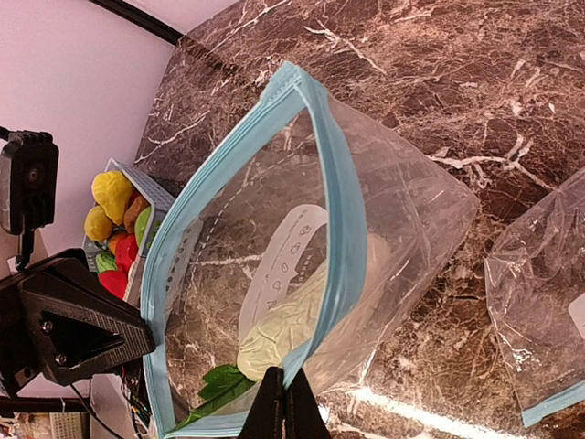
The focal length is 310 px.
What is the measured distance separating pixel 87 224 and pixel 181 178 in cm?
19.2

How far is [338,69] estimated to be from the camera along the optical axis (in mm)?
317

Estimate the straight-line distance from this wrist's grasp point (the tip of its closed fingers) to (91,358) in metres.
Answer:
0.112

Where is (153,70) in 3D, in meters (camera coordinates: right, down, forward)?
(-0.342, -0.389, 0.707)

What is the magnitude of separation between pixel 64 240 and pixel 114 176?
28.9cm

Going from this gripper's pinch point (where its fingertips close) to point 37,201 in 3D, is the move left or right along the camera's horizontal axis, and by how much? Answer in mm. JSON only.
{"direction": "left", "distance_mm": 137}

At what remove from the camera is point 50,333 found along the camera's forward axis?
5.04 inches

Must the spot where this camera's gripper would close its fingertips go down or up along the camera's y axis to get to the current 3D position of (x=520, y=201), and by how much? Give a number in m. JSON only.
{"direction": "up", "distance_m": 0.065}

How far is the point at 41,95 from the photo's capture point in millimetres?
510

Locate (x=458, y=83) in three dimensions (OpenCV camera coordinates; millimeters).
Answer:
(151, -118, 225)

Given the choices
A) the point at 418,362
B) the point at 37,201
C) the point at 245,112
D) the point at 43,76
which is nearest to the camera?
the point at 37,201

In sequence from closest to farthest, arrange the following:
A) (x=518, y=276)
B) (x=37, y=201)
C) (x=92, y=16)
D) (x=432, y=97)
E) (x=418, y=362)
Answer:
1. (x=37, y=201)
2. (x=518, y=276)
3. (x=418, y=362)
4. (x=432, y=97)
5. (x=92, y=16)

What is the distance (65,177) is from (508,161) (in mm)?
761

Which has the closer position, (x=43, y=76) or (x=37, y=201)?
(x=37, y=201)

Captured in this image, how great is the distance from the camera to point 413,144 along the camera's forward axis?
24.5cm

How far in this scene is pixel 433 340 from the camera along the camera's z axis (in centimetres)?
20.1

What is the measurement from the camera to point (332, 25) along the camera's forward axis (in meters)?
0.338

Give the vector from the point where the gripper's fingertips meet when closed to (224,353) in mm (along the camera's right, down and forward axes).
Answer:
(-70, 103, 245)

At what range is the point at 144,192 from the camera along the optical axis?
0.372 m

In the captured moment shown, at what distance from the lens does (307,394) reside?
74 millimetres

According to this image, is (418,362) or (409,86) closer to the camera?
(418,362)

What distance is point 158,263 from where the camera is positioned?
13.3cm

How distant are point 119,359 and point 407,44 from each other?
349 millimetres

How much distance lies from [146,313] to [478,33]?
0.337 meters

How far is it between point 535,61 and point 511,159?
96mm

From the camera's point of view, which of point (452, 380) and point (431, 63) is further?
point (431, 63)

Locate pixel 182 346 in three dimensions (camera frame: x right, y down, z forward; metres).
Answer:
(-0.140, 0.173, 0.391)
